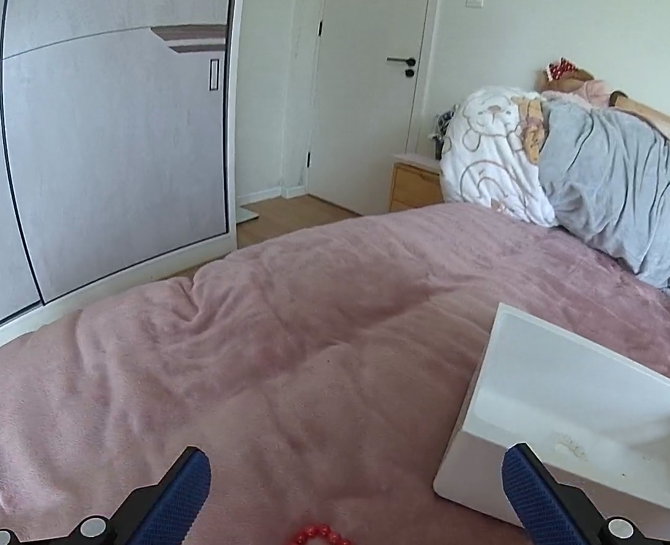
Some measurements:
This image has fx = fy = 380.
Operator: How far from the camera would you say the plush pink bed near <288, 352> is?
Robot: ~37.1 centimeters
Operator: Can you tell how much farther the camera is from pixel <631, 292> than from pixel <217, 333>?
Robot: ~31.1 centimeters
Operator: Length of the straight line joining pixel <217, 333> and the plush pink bed near <288, 352>?
Robot: ~7.9 centimeters
Operator: For this image, determine the depth of pixel <251, 207>.
Robot: ~244.0 centimeters
Operator: Which of pixel <589, 485> and pixel <286, 390> is the camera farther from?
Robot: Pixel <286, 390>
